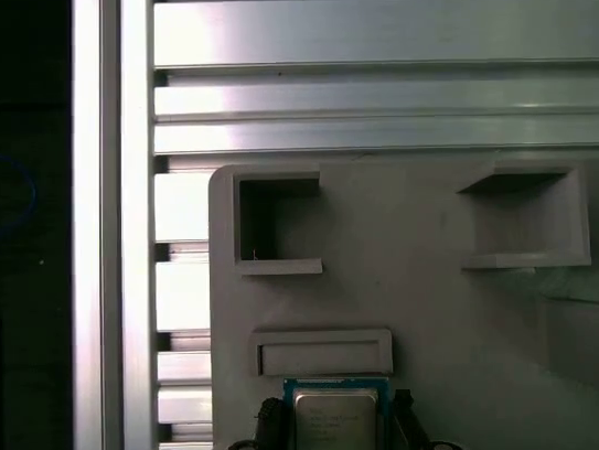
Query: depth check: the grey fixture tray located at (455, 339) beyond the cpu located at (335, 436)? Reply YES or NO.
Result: YES
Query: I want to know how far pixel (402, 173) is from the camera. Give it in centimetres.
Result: approximately 19.3 cm
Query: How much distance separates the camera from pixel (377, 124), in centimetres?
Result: approximately 20.3 cm
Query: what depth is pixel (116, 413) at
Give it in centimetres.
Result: approximately 19.4 cm
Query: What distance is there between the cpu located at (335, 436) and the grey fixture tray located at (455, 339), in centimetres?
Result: approximately 7.1 cm
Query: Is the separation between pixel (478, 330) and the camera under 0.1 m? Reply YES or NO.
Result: NO
